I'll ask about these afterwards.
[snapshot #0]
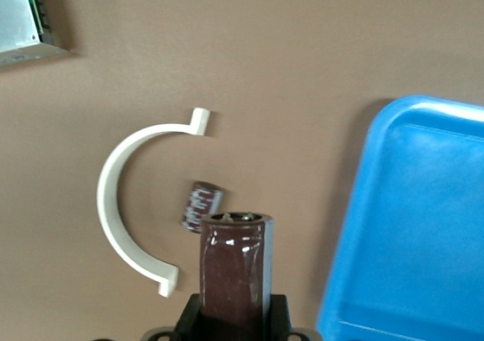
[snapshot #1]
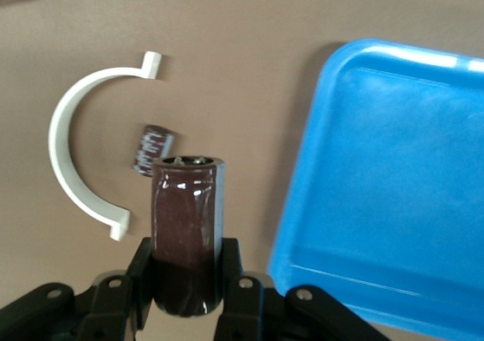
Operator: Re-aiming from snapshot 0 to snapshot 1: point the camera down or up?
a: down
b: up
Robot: a
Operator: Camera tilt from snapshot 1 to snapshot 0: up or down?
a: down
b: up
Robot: b
